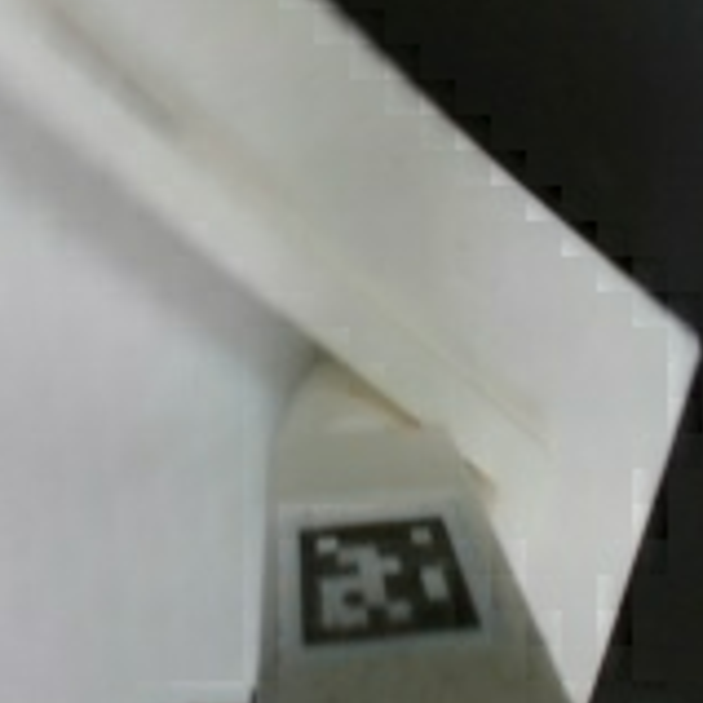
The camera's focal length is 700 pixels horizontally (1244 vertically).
<question>How far is point 599,316 from me, looking through this camera? No need to be exact.</question>
<answer>12 cm</answer>
<question>Point 37,417 is further than point 369,121 by how much? No need to be exact.</question>
<answer>3 cm</answer>
<question>What depth does the camera see point 386,130 at? No need to be exact.</question>
<answer>11 cm</answer>
<question>I need the actual distance from point 298,50 to point 37,417, not the on-screen one. No need to be exact.</question>
<answer>7 cm</answer>
<question>is point 674,11 closer than 30 cm to the camera
Return a boolean.</question>
<answer>true</answer>
<question>I want to know how far point 355,271 is from the camera. No need to be exact.</question>
<answer>12 cm</answer>
<question>Estimate depth: point 298,50. No need to be exact.</question>
<answer>11 cm</answer>
<question>Measure point 674,11 to point 386,130, straight line. No need to be exact.</question>
<answer>7 cm</answer>
